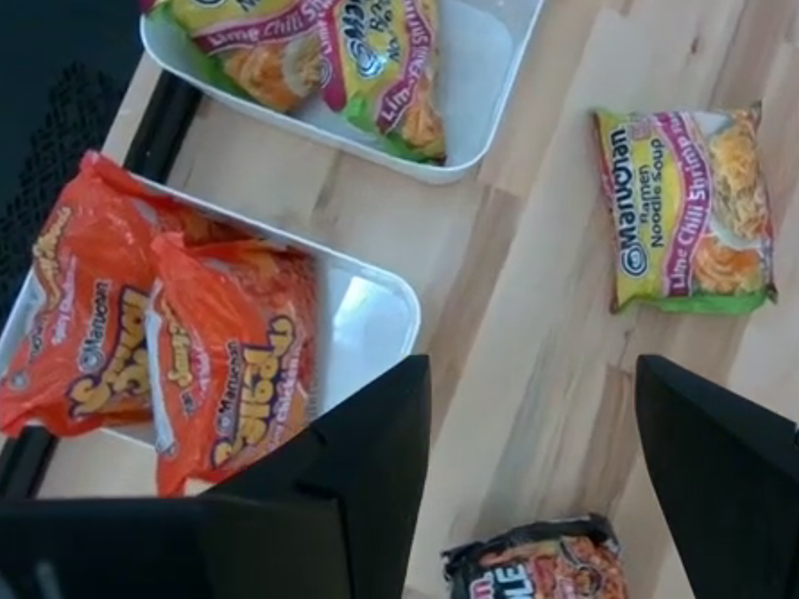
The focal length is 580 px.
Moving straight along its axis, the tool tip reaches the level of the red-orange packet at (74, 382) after 14.8cm.
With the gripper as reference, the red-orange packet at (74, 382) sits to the left.
